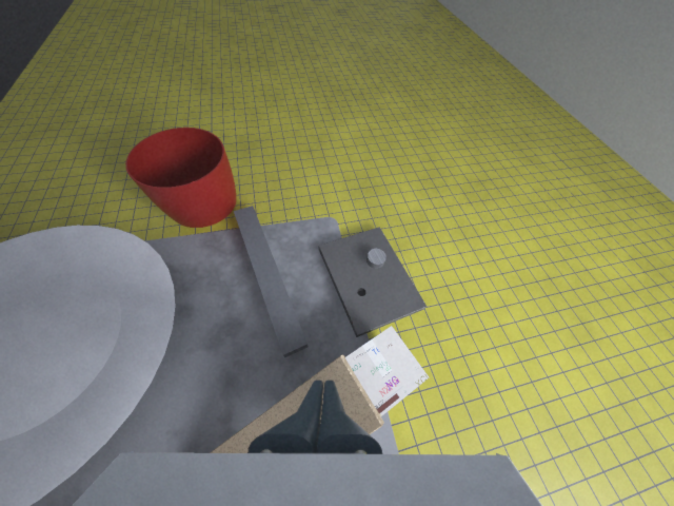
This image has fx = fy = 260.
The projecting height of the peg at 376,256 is 0.9 cm.
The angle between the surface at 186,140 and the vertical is 1°.
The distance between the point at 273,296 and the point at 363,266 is 9.5 cm.
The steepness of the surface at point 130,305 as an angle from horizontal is 19°.
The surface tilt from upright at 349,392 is 64°.
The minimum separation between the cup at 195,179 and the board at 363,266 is 11.2 cm.
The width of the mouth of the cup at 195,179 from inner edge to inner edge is 8.6 cm.
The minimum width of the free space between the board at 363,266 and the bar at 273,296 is 4.4 cm.
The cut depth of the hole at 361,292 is 0.7 cm.
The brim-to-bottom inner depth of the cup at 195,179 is 6.0 cm.
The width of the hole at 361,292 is 0.9 cm.
